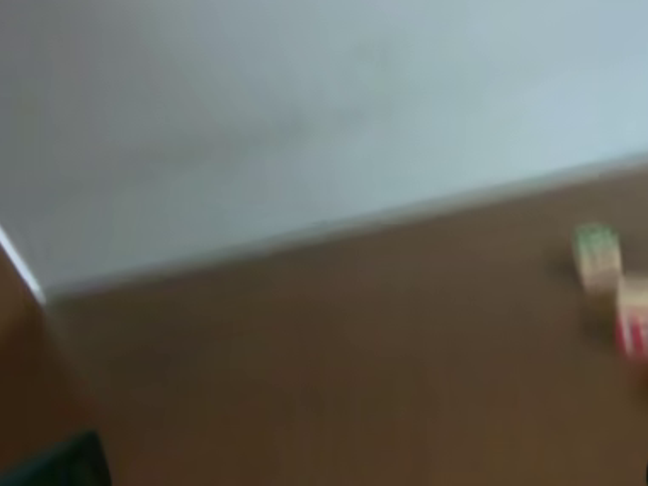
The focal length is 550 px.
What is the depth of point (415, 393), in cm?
37.1
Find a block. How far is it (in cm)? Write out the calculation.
Location: (643, 299)
Edges: (644, 277), (644, 359)
Apparent span = 359 − 277 = 82 px
True span ≈ 5.2 cm
Depth = focal length × true span ÷ apparent span = 550 × 5.2 ÷ 82 = 34.9 cm
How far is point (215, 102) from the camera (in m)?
0.589
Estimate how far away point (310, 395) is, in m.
0.399
